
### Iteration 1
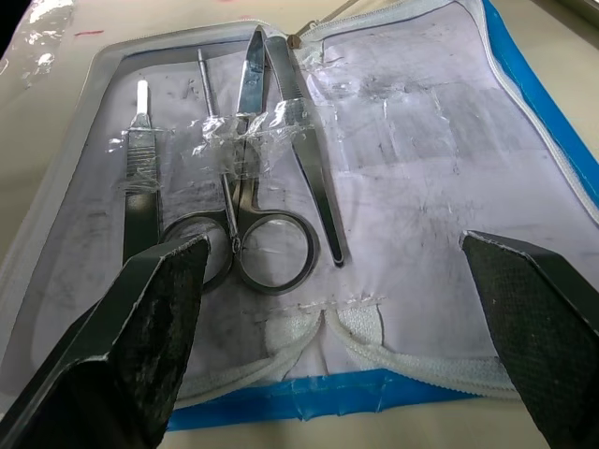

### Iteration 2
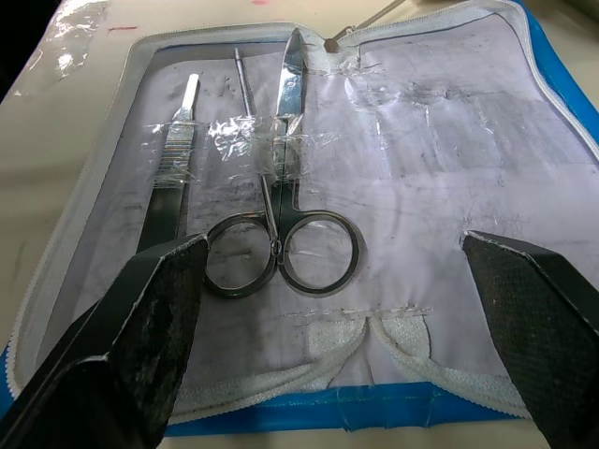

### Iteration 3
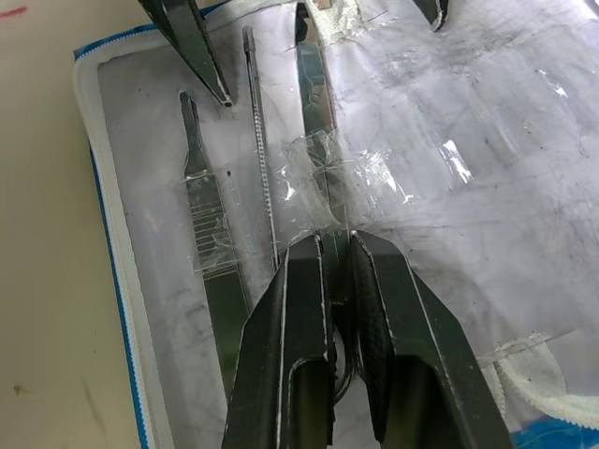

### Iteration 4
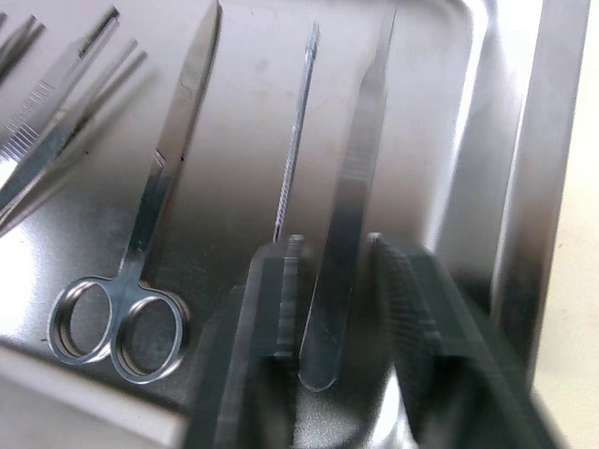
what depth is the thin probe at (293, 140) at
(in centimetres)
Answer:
12.1 centimeters
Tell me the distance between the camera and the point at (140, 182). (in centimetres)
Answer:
12.4 centimeters
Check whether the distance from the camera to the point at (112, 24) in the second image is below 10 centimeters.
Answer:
No
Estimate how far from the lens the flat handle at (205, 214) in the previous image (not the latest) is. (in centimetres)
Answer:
11.2 centimeters
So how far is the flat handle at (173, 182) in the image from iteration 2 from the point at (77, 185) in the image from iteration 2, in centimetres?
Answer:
3.3 centimeters
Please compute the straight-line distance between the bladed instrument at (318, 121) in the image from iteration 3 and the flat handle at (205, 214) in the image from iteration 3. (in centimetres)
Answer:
4.7 centimeters
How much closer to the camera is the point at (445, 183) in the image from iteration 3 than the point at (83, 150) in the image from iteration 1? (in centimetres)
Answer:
3.0 centimeters
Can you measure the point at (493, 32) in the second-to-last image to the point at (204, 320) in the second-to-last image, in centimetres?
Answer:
13.8 centimeters
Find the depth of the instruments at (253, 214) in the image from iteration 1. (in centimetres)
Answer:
11.3 centimeters
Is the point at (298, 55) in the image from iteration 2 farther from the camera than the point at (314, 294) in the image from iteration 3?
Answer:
Yes
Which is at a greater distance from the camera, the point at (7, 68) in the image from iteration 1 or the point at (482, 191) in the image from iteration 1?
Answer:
The point at (7, 68) in the image from iteration 1
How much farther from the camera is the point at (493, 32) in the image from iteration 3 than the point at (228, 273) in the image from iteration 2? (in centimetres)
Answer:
2.6 centimeters
